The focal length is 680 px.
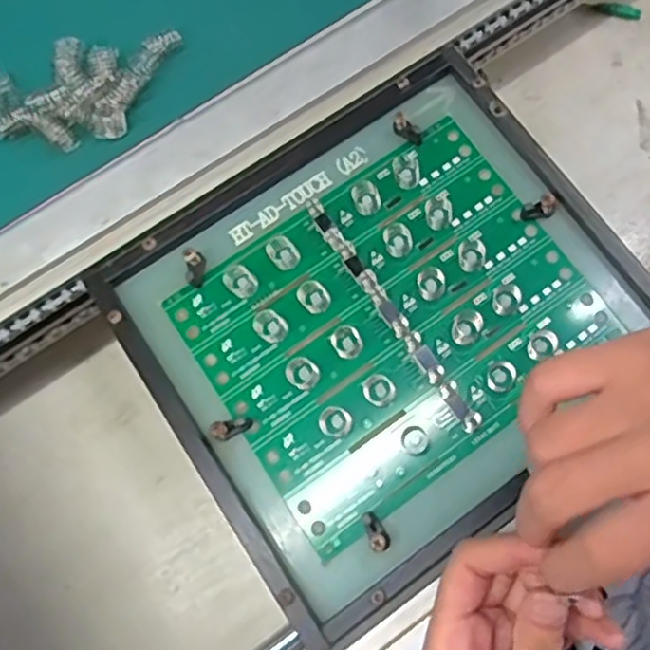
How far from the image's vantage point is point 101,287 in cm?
39.2

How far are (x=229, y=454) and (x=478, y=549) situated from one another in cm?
14.3

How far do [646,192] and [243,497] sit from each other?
0.344m

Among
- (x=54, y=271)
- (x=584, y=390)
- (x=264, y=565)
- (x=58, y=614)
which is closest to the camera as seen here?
(x=584, y=390)

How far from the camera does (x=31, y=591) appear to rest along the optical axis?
0.474 metres

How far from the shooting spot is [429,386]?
355mm

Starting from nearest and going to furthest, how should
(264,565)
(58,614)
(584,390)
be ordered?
(584,390), (264,565), (58,614)

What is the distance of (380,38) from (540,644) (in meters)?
0.328

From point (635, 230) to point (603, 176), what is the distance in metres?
0.046

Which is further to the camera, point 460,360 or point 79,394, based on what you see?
point 79,394

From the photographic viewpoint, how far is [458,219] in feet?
1.233

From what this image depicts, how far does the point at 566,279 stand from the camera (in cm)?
35.7

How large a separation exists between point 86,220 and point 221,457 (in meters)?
0.151

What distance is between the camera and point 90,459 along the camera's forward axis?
1.597 ft

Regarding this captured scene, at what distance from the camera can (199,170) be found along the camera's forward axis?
399mm

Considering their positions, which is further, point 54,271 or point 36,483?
point 36,483

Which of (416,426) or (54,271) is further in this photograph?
(54,271)

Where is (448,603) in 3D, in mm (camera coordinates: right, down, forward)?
(52, 113, 279)

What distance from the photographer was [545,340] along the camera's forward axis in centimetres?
34.9

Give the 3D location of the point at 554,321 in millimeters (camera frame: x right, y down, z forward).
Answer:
(124, -2, 352)

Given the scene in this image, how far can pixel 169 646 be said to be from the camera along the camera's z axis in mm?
451

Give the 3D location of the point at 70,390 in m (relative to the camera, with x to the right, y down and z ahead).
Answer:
(-0.164, 0.042, 0.495)

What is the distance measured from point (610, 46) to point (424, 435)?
348mm
